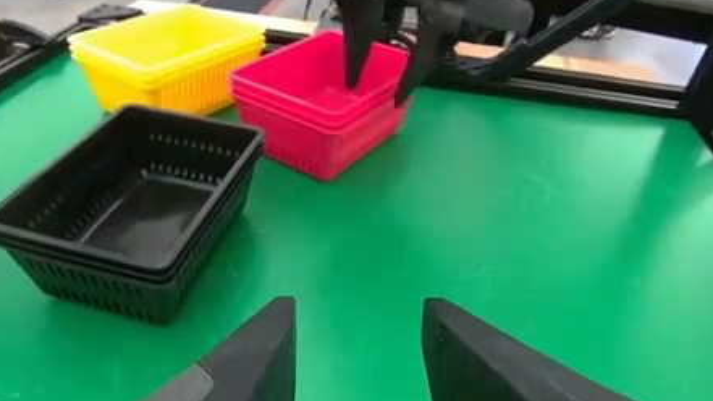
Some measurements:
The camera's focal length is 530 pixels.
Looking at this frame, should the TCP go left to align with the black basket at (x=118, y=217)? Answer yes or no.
Yes.
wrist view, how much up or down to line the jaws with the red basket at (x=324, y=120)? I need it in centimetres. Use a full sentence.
In the wrist view, the vertical jog that puts the tool tip in line with the red basket at (x=324, y=120) is 0.3 cm up.
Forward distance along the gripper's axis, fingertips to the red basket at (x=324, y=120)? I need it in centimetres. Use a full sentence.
Ignoring sideways offset, the red basket at (x=324, y=120) is ahead of the fingertips along the approach axis by 30.8 cm.
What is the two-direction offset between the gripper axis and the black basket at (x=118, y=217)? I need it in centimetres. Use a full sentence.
To line the gripper up with the black basket at (x=118, y=217) in its own frame, it should move 15.1 cm left and 6.2 cm down.
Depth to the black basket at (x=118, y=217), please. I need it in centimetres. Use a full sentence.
As far as I can tell, the black basket at (x=118, y=217) is 38.5 cm from the camera.
